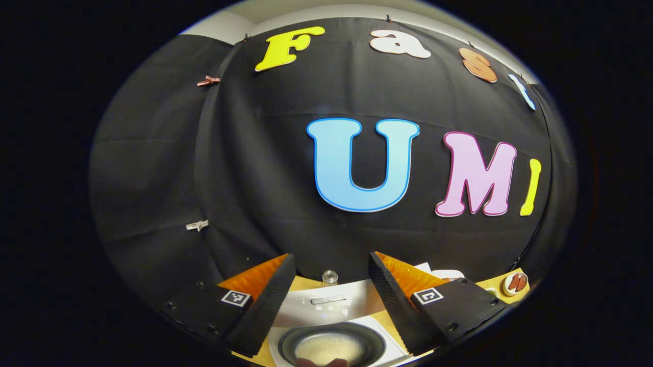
How far is the spot at (x=336, y=203) from where the picture was taken? (in centimeters) Reply in plain English.
Roughly 47.8 cm.
How far is the spot at (x=356, y=179) from where the picture was taken? (in centimeters) Reply in plain English.
Roughly 45.7 cm.
How far is the spot at (x=353, y=68) from where the picture was taken? (in centimeters) Reply in plain English.
Roughly 38.2 cm.
How far is the spot at (x=430, y=184) from where the picture was taken? (in centimeters) Reply in plain English.
Roughly 40.7 cm.
How far is the spot at (x=301, y=142) from where the picture was taken? (in centimeters) Reply in plain English.
Roughly 47.2 cm.
How far is the spot at (x=295, y=136) from where the picture was taken? (in centimeters) Reply in plain English.
Roughly 47.2 cm.
Give me the range from the camera to the spot at (x=290, y=170). (in centimeters) Reply in plain English.
The depth is 49.8 cm.
How far apart are the spot at (x=336, y=203) and the spot at (x=353, y=68) in real space, point to point? (in centimeters) Reply in plain English.
Straight line: 49.7 cm.
